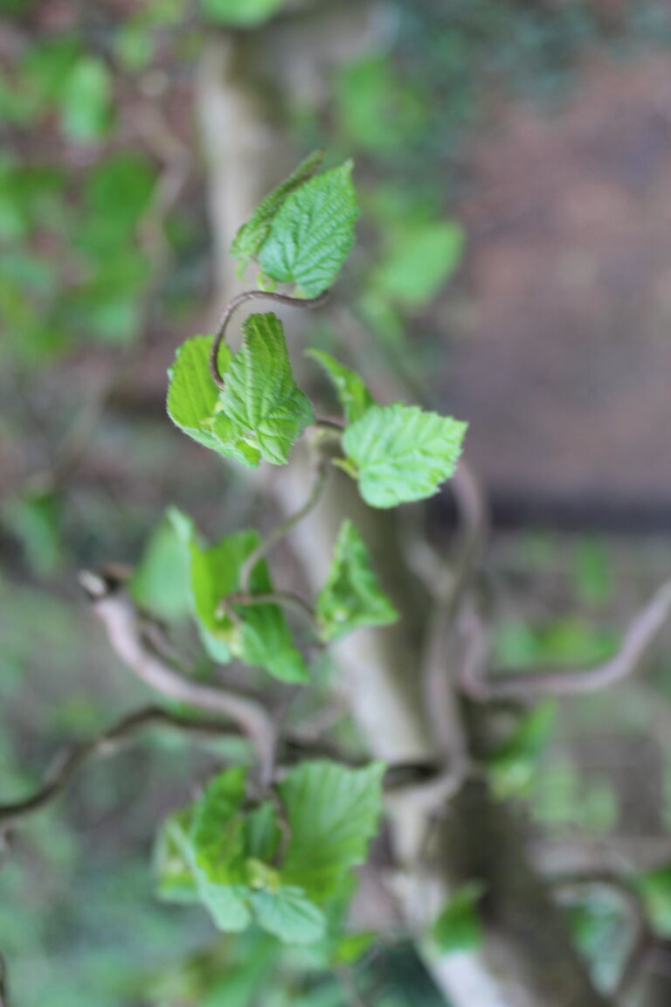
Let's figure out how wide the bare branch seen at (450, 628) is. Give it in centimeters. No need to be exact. It's about 1 cm across.
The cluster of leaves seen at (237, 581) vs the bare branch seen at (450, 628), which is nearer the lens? That's the cluster of leaves.
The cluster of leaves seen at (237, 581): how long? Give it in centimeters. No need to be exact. Around 20 cm, longest side.
